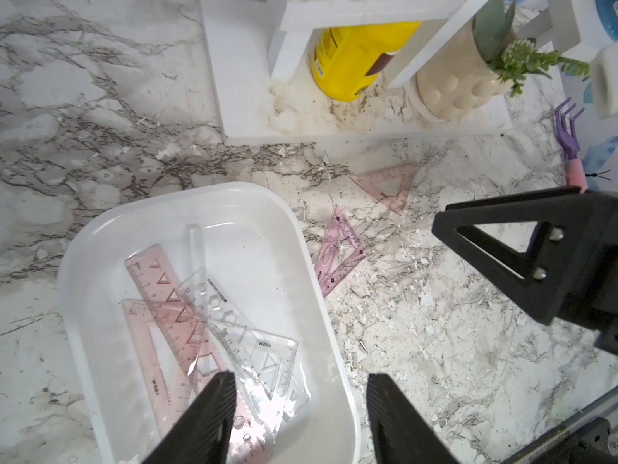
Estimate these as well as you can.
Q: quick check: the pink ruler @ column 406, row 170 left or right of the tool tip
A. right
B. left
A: A.
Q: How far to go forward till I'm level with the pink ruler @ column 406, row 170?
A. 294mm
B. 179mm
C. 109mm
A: A.
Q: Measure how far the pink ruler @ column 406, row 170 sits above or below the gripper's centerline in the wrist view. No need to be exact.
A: 4mm up
